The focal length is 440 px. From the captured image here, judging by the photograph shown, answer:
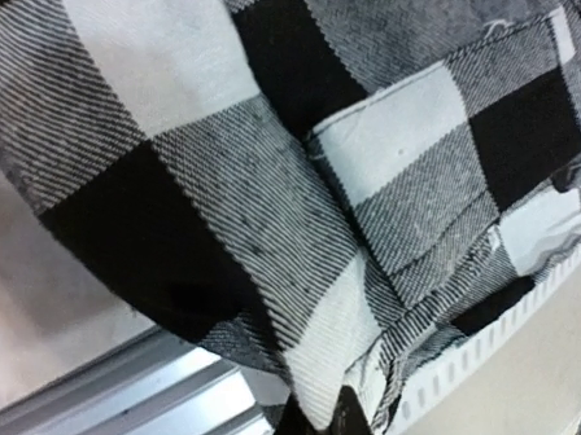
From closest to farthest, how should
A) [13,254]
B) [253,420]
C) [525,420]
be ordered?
1. [13,254]
2. [253,420]
3. [525,420]

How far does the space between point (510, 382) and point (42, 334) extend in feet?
0.952

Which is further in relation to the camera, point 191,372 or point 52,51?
point 191,372

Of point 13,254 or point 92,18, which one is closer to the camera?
point 92,18

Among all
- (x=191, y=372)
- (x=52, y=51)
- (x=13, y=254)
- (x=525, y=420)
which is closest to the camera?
(x=52, y=51)

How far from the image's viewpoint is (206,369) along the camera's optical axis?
0.142 metres

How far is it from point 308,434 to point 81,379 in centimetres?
8.3

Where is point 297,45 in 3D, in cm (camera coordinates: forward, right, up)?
(8.3, 0.1, 3.4)

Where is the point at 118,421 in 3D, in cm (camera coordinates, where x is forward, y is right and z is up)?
(13.2, -5.8, -7.0)

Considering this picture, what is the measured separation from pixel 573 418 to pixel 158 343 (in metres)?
0.568

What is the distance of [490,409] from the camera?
0.273m

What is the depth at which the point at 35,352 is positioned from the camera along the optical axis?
0.366ft

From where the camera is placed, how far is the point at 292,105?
3.38 inches

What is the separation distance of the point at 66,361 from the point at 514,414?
1.094 feet

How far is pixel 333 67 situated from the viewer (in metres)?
0.086

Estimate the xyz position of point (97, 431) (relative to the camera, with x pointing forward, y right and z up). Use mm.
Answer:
(129, -66, -73)

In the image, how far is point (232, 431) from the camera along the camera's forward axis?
0.158 metres

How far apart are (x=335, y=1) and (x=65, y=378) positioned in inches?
5.03

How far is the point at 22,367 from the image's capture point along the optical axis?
111 mm

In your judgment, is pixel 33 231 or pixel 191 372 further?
pixel 191 372

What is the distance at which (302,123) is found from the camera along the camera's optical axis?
0.287 feet

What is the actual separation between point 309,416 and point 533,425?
1.293ft

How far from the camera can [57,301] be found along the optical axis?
111 mm
